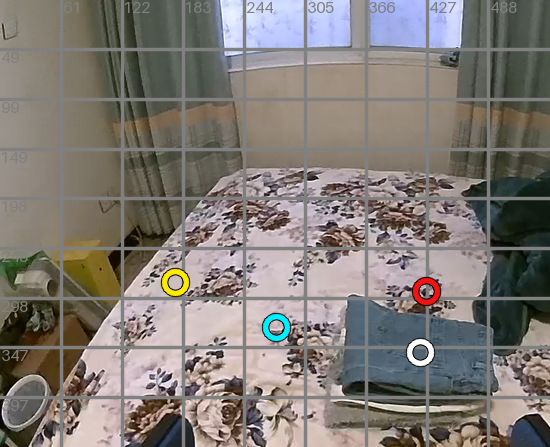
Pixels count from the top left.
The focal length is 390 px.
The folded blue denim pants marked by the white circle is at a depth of 0.68 m.
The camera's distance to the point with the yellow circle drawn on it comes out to 1.20 m.
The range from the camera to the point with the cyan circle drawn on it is 0.96 m.
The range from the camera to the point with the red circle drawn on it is 1.00 m.
